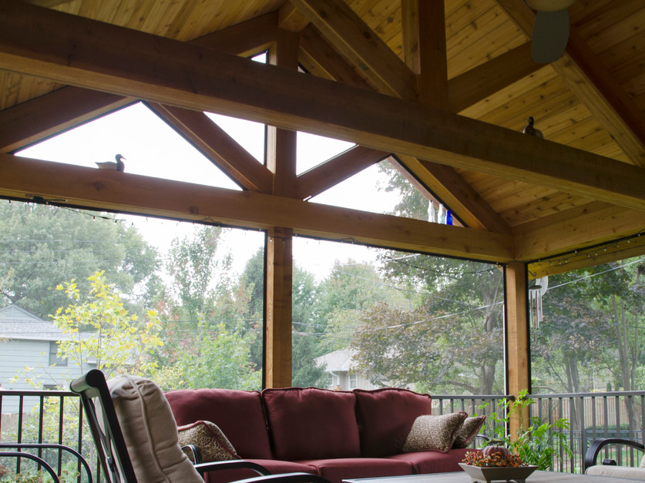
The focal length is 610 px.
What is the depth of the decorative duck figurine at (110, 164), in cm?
454.9
